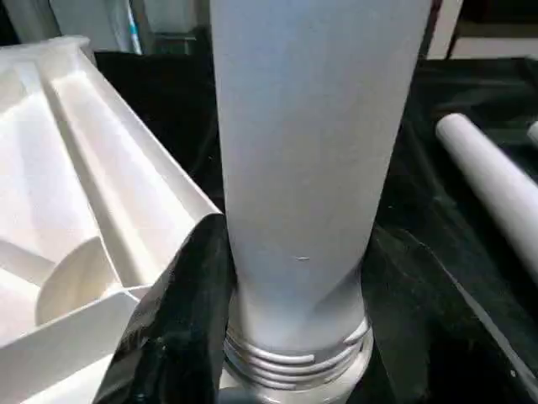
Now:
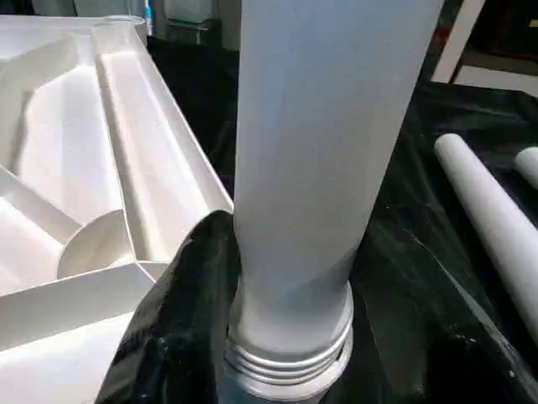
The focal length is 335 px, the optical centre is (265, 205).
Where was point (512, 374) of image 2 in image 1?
on the gripper
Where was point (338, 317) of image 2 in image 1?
on the gripper
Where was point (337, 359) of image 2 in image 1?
on the gripper
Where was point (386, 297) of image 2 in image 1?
on the gripper
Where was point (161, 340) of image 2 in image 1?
on the gripper
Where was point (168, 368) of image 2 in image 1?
on the gripper
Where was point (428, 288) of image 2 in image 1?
on the gripper
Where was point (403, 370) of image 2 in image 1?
on the gripper
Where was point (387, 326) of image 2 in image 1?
on the gripper
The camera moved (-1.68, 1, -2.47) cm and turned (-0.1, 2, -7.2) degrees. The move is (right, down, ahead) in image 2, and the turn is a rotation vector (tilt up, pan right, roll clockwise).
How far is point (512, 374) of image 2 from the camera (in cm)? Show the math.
Same point in image 1: it moves with the camera, so can't triangulate
Depth by eye ≈ 4.4 cm
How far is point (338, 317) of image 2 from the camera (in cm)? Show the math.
Same point in image 1: it moves with the camera, so can't triangulate
Depth by eye ≈ 8.2 cm
